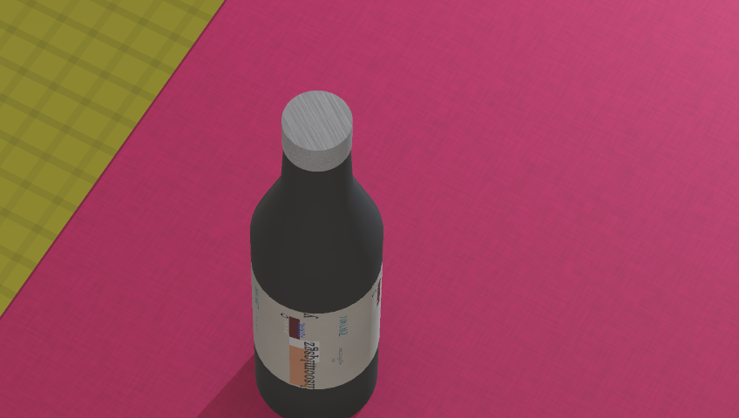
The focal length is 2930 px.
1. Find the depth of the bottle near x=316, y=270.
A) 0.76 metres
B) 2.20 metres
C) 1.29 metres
C
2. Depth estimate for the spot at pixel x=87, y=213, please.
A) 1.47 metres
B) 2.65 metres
A
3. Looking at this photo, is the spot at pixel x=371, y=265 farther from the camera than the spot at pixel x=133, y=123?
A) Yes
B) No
B
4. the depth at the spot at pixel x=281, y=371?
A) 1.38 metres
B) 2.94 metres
A
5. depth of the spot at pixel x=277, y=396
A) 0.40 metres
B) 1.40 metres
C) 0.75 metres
B
